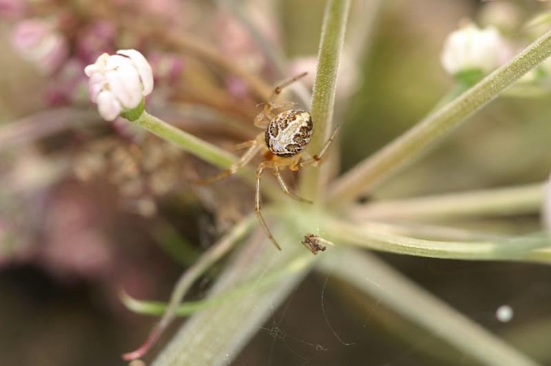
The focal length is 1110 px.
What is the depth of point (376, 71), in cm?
10.0
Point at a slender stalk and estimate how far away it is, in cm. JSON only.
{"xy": [457, 204], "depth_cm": 7.8}
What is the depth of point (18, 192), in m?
0.084
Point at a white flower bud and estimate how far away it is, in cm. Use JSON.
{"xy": [474, 49], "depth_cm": 6.7}
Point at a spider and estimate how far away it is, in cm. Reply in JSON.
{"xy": [277, 147], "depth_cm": 6.8}
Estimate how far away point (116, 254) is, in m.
0.088
